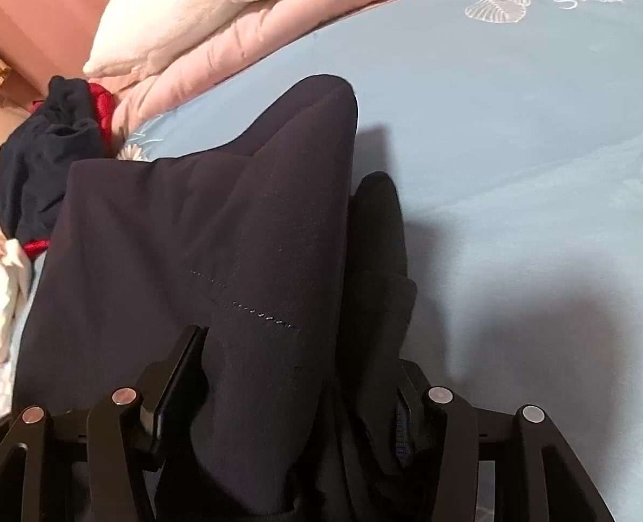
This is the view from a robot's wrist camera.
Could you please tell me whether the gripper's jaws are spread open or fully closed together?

Spread open

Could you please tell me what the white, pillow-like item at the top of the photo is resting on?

Pink fabric

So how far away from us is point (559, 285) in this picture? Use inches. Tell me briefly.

Roughly 4.1 in.

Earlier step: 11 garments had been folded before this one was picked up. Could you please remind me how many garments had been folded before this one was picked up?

11 garments

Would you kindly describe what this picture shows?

A dark piece of fabric with a line of stitching stands between the black jaws of a gripper over a light blue bedsheet, with pink bedding and other clothes in the background.

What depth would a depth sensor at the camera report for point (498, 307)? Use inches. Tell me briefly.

The camera is 4.5 in from point (498, 307).

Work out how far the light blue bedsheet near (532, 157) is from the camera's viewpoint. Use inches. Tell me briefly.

Somewhere near 5.3 in.

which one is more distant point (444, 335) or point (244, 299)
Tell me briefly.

Point (444, 335) is more distant.

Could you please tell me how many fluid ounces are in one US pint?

There are 16 US fluid ounces in one US pint.

